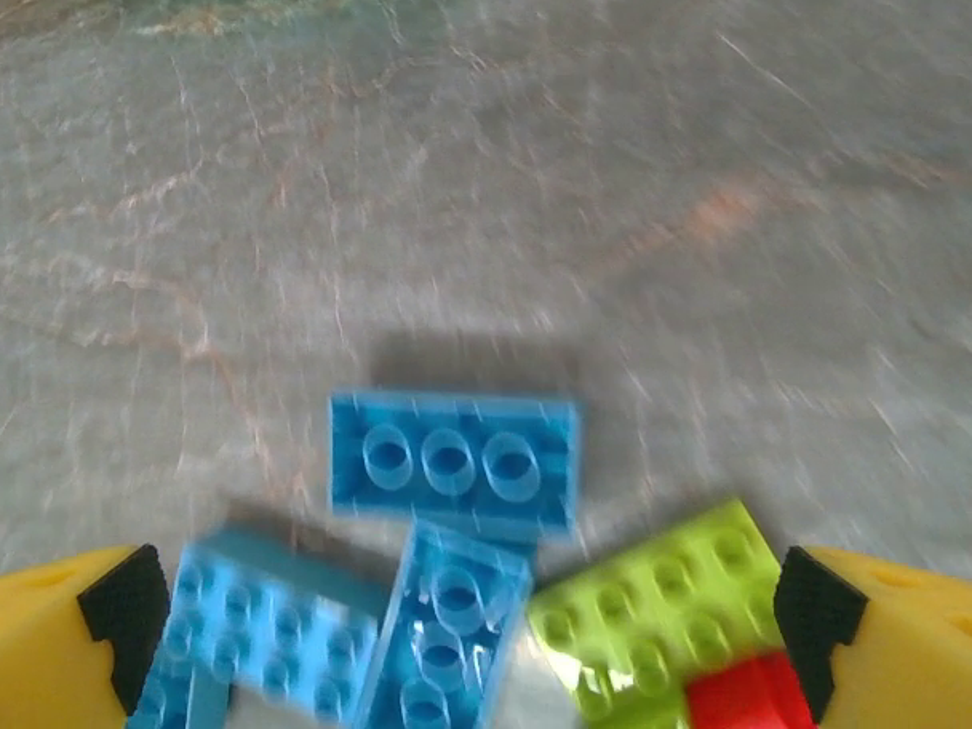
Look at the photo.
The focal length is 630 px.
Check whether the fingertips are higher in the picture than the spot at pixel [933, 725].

yes

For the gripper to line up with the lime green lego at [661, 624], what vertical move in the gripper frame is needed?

down: 5.9 cm

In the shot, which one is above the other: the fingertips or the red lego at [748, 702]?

the fingertips

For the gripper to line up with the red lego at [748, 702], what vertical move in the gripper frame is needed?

down: 6.0 cm

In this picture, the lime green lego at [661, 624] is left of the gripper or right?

right

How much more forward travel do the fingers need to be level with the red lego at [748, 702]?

2.0 cm

